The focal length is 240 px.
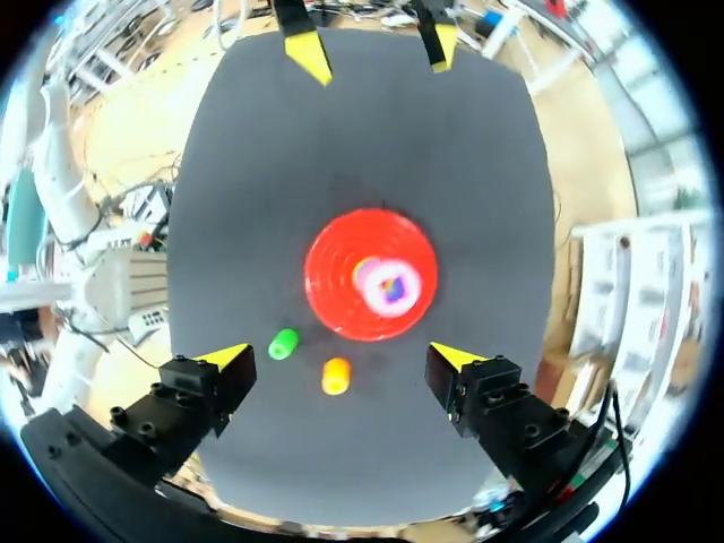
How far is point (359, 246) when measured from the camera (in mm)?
295

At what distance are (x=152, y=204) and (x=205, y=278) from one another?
71.4 cm

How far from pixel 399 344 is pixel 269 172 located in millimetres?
308

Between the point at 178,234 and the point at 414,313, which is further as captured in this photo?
the point at 178,234

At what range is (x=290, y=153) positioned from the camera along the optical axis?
1.034 ft

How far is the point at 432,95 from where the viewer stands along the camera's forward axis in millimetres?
309

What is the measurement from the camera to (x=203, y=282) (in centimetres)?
32.1

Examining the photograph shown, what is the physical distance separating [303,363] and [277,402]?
90mm

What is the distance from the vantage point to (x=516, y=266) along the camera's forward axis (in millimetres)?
313

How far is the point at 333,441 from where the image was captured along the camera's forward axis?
1.065 feet

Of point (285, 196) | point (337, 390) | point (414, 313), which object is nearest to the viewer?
point (337, 390)

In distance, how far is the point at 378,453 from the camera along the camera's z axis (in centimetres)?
32.4

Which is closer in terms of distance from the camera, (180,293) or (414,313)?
(414,313)

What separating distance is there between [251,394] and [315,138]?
41.0 centimetres

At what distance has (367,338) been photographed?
0.982 ft

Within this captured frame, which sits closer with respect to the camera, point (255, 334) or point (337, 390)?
point (337, 390)

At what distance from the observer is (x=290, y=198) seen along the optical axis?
317 millimetres

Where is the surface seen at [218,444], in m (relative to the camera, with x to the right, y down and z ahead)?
(-0.268, 0.370, 0.333)

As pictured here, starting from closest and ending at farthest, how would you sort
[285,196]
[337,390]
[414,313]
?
[337,390] < [414,313] < [285,196]

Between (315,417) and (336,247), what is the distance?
0.271 m

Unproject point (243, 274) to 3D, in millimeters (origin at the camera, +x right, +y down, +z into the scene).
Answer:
(-150, 14, 320)

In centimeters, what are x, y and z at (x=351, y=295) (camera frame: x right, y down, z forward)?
(0.3, 3.9, 29.6)

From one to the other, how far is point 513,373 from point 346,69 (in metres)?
0.450
